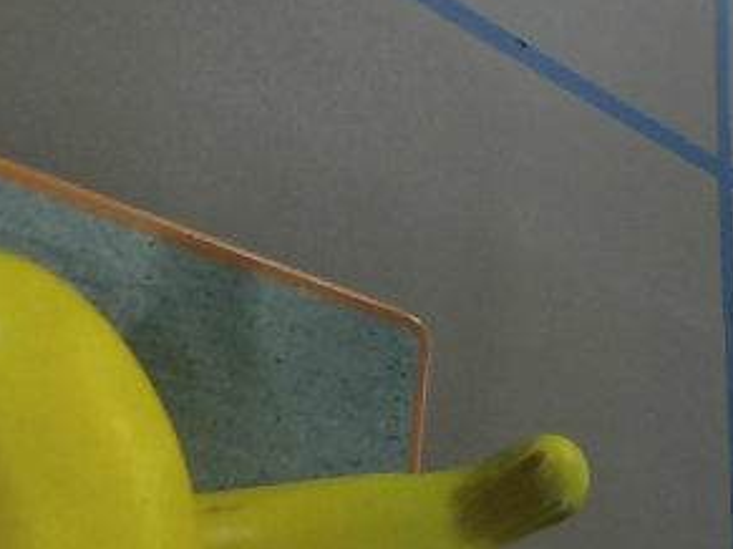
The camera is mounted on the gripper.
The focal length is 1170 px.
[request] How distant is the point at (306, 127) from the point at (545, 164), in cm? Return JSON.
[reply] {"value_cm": 11.3}
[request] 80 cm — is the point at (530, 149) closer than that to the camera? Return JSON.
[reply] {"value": true}
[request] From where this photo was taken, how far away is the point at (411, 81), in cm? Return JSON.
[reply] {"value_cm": 41.3}
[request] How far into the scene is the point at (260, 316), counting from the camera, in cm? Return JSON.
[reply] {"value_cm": 27.8}
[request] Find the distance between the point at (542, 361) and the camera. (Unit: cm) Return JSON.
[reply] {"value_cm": 41.3}
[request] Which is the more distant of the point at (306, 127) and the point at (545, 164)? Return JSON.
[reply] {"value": "point at (545, 164)"}
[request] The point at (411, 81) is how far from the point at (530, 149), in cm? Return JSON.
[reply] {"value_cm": 5.9}
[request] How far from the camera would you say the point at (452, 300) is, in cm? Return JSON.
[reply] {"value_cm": 39.3}
